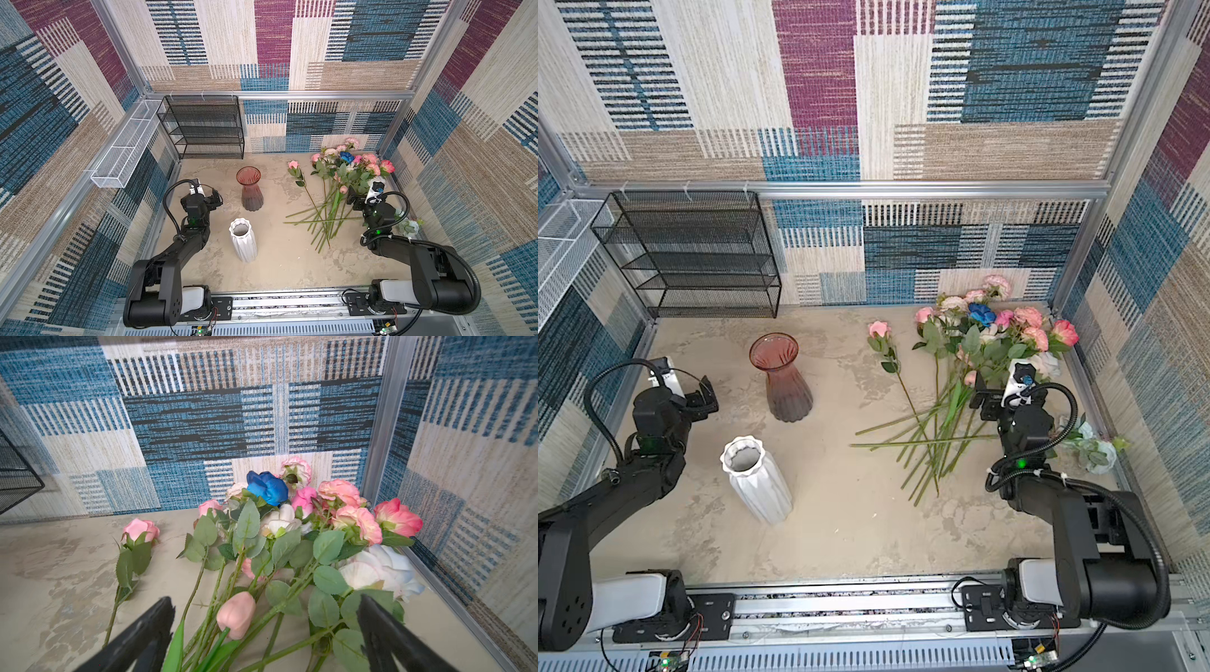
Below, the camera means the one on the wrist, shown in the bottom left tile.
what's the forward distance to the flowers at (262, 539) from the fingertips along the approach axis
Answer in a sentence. Measured along the approach axis, the fingertips are short of the flowers at (262, 539) by 6.1 inches.
